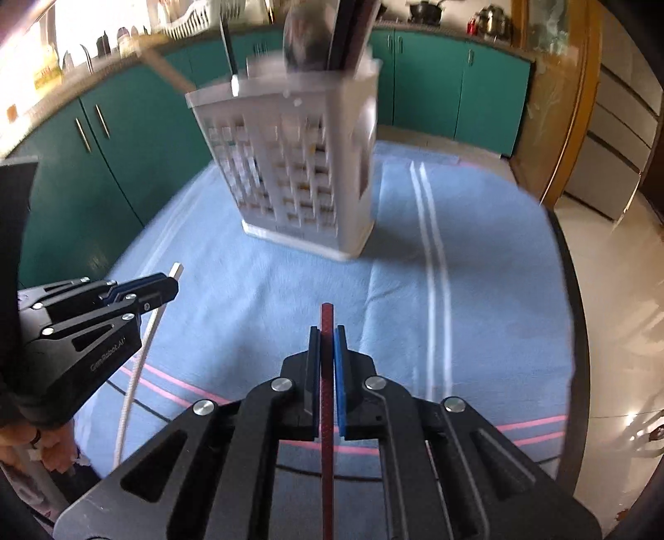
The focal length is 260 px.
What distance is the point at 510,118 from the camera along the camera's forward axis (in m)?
1.101

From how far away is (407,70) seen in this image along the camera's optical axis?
1166 millimetres

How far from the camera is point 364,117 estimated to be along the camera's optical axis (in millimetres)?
148

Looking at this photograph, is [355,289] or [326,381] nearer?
[326,381]

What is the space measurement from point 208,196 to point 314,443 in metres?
0.331

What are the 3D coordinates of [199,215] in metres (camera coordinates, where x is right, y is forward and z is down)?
(-0.171, 0.304, -0.073)

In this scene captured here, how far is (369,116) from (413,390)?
0.638ft

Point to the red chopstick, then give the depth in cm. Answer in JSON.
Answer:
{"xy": [326, 398], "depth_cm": 10.9}

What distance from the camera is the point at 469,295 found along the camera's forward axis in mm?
202

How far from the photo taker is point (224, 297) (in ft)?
0.733

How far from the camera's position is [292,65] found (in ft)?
0.357

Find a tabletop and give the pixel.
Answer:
(558,265)

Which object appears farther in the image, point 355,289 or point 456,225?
point 456,225

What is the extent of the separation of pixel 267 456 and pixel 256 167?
0.648 feet

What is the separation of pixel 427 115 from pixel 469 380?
1.716 metres

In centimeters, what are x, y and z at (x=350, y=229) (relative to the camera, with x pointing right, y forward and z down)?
(1.8, 21.1, -3.3)

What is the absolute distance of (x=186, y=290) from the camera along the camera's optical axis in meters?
0.230

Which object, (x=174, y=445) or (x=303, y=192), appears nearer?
(x=174, y=445)

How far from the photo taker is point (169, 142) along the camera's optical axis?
58.7 cm
